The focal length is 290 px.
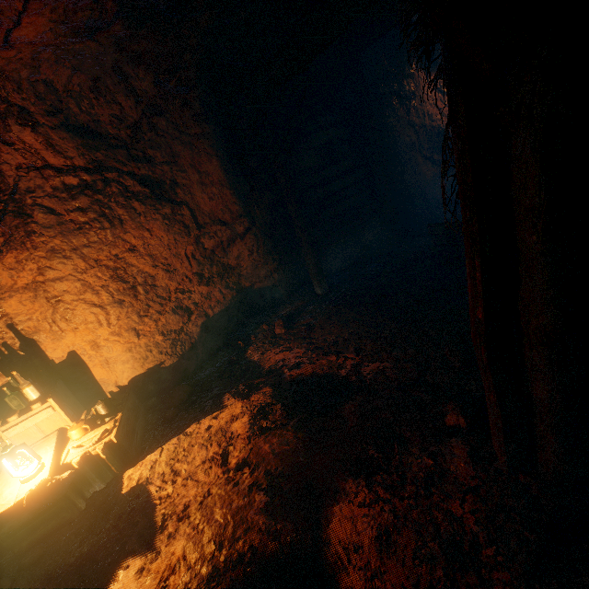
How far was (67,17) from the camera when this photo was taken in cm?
272

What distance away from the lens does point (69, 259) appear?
4.26 metres

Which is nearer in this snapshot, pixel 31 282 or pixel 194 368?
pixel 31 282

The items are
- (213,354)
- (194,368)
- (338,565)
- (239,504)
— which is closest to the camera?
(338,565)

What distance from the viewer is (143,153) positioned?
461cm

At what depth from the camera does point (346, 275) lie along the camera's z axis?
694 cm

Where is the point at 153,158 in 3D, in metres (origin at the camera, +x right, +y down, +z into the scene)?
(-2.25, -2.17, 4.70)

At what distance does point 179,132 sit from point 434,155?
7.64m

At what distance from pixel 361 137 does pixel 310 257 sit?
3275mm

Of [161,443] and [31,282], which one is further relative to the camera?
[31,282]

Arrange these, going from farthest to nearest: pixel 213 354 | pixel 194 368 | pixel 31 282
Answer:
pixel 213 354, pixel 194 368, pixel 31 282

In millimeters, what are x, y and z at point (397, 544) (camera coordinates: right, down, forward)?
(736, 1793, 2113)

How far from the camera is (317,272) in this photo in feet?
20.7

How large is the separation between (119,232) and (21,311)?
176 centimetres

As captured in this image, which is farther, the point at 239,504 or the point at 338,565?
the point at 239,504

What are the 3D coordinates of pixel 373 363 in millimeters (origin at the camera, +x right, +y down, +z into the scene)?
(1062, 926, 3977)

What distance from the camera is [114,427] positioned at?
3.66 meters

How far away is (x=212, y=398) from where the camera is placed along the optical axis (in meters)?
4.25

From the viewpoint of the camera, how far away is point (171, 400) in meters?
4.42

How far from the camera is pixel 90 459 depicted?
3.47 meters

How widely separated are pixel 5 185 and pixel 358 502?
5.57 meters

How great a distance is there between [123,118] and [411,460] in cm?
569

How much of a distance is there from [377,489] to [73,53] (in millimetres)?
5561
